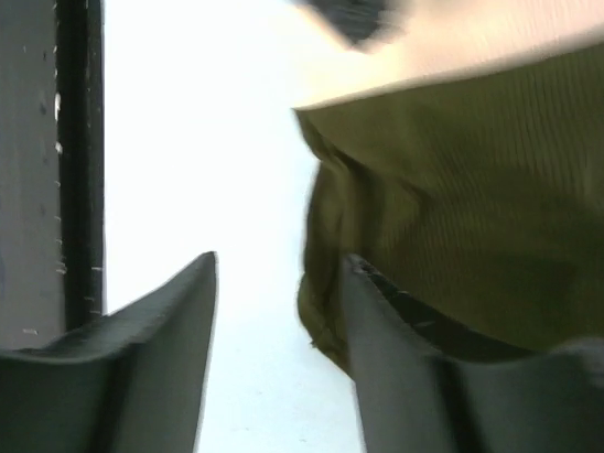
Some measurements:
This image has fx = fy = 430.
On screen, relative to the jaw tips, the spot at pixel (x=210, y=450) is lower.
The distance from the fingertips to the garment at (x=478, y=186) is 7 centimetres.
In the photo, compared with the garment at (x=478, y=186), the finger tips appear lower.
